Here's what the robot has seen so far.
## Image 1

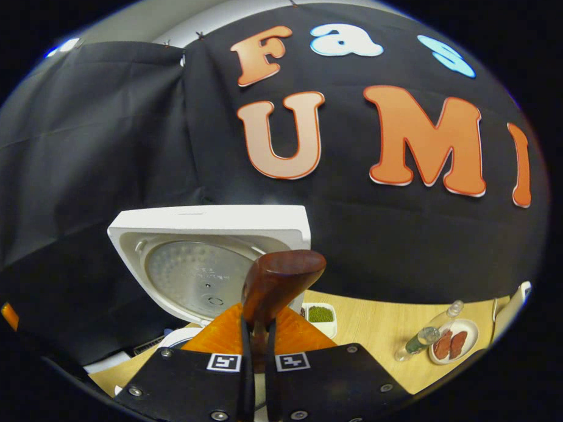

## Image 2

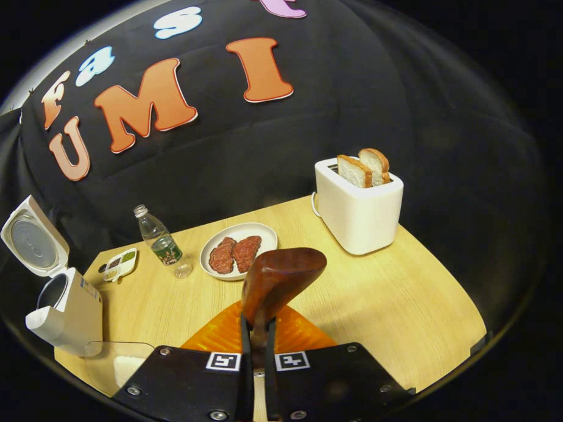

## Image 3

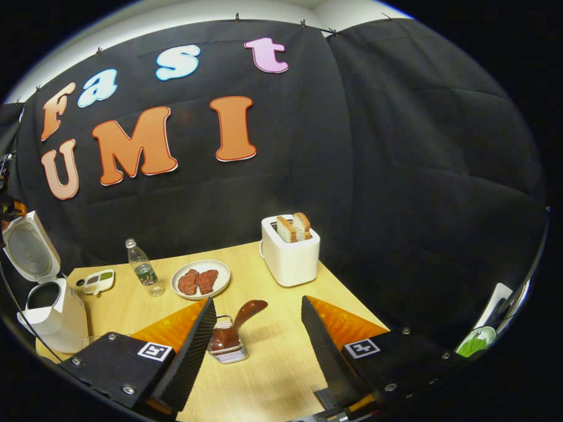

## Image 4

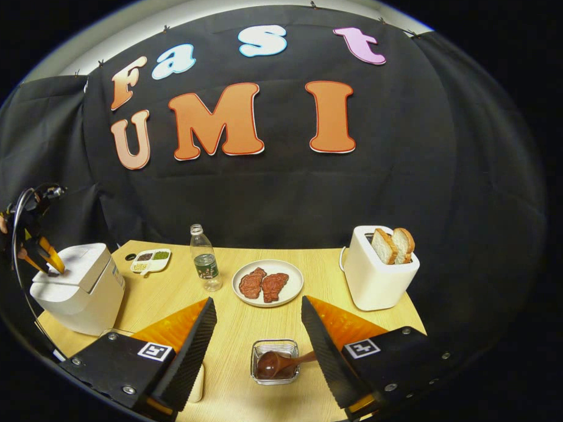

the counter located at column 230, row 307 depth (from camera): 0.429 metres.
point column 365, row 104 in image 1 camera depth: 0.408 metres.
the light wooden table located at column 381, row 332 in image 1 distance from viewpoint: 0.376 metres.
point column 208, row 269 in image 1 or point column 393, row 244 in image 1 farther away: Point column 393, row 244 in image 1.
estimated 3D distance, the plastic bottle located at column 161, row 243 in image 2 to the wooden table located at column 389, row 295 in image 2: 0.467 metres.
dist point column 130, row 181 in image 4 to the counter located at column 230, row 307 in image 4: 0.792 metres.
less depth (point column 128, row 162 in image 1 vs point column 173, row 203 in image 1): Point column 128, row 162 in image 1.
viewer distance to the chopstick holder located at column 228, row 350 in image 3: 0.259 metres.
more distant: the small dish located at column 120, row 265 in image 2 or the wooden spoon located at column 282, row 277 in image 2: The small dish.
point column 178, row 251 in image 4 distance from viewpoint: 0.712 metres.
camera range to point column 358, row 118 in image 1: 0.433 metres.
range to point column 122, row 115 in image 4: 0.551 metres.
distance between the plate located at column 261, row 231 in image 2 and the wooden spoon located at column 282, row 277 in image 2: 0.441 metres.
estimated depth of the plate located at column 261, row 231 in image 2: 0.512 metres.
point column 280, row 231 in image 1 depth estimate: 0.152 metres.
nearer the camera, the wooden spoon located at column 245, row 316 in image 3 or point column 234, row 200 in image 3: The wooden spoon located at column 245, row 316 in image 3.
